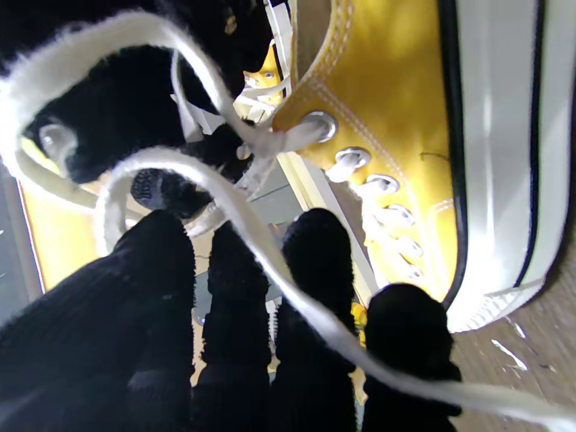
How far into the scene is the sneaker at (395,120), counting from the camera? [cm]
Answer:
10cm.
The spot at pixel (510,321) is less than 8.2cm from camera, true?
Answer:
Nope.
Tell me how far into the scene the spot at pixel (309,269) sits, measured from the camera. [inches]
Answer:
4in.
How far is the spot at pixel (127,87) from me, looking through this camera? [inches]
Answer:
4in.
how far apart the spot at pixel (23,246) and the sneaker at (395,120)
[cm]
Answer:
70cm.
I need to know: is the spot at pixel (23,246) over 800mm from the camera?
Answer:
Nope.
